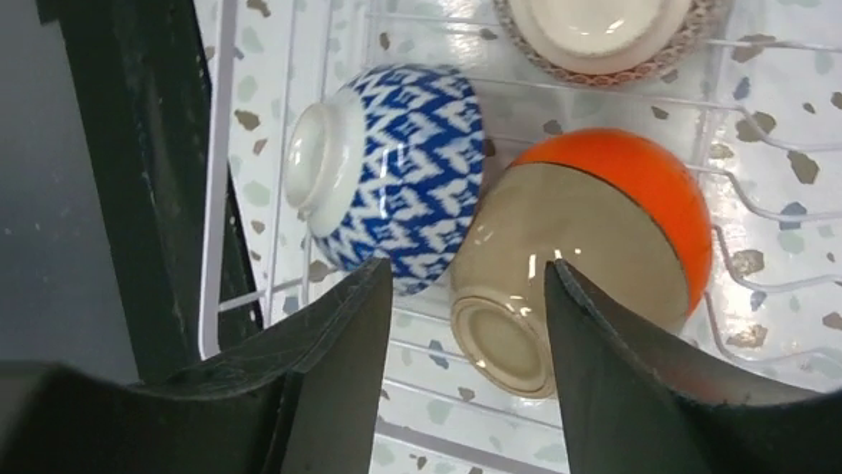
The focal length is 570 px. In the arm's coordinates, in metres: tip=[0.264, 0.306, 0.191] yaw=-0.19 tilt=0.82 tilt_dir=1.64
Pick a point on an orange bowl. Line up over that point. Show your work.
Orange bowl: pixel (613, 155)
Where the gripper would land: (519, 231)
Offset right in the picture ≈ 0.034 m
Offset up in the picture ≈ 0.029 m
Picture right, in the arm's axes = (cos(yaw), sin(yaw)) = (cos(-0.19), sin(-0.19)) = (0.982, -0.189)
Picture up, in the arm's axes = (-sin(yaw), cos(yaw)) = (0.189, 0.982)
Move = offset right * picture right + offset up * picture up = 0.034 * (0.982, -0.189) + 0.029 * (0.189, 0.982) = (0.039, 0.022) m
Target = tip + move = (0.264, 0.306) + (0.039, 0.022) = (0.303, 0.328) m
Length of the move = sqrt(0.039^2 + 0.022^2) = 0.045 m
Lined up already (within 0.02 m)? 0.045 >= 0.02, so no
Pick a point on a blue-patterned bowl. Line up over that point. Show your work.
Blue-patterned bowl: pixel (383, 155)
Where the gripper would land: (519, 231)
Offset right in the picture ≈ -0.055 m
Offset up in the picture ≈ 0.029 m
Picture right, in the arm's axes = (cos(yaw), sin(yaw)) = (cos(-0.19), sin(-0.19)) = (0.982, -0.189)
Picture up, in the arm's axes = (-sin(yaw), cos(yaw)) = (0.189, 0.982)
Move = offset right * picture right + offset up * picture up = -0.055 * (0.982, -0.189) + 0.029 * (0.189, 0.982) = (-0.049, 0.039) m
Target = tip + move = (0.264, 0.306) + (-0.049, 0.039) = (0.215, 0.345) m
Length of the move = sqrt((-0.049)^2 + 0.039^2) = 0.063 m
Lined up already (within 0.02 m)? 0.063 >= 0.02, so no
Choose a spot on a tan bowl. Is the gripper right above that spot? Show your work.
Tan bowl: pixel (547, 213)
Where the gripper would land: (519, 231)
Offset right in the picture ≈ 0.010 m
Offset up in the picture ≈ 0.006 m
Picture right, in the arm's axes = (cos(yaw), sin(yaw)) = (cos(-0.19), sin(-0.19)) = (0.982, -0.189)
Picture up, in the arm's axes = (-sin(yaw), cos(yaw)) = (0.189, 0.982)
Move = offset right * picture right + offset up * picture up = 0.010 * (0.982, -0.189) + 0.006 * (0.189, 0.982) = (0.011, 0.004) m
Target = tip + move = (0.264, 0.306) + (0.011, 0.004) = (0.275, 0.310) m
Length of the move = sqrt(0.011^2 + 0.004^2) = 0.012 m
Lined up (within 0.02 m)? 0.012 < 0.02, so yes
